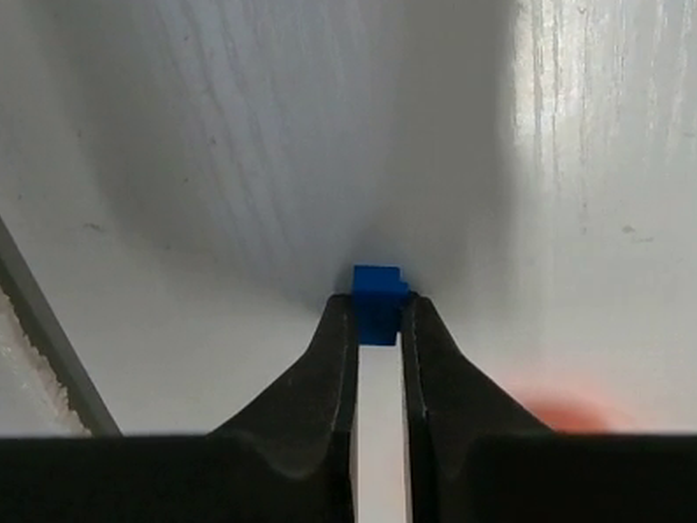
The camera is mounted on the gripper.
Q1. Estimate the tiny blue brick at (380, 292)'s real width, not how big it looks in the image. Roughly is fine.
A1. ~10 mm

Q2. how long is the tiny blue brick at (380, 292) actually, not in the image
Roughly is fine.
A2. ~17 mm

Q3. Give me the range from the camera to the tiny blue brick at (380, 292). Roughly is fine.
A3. ~139 mm

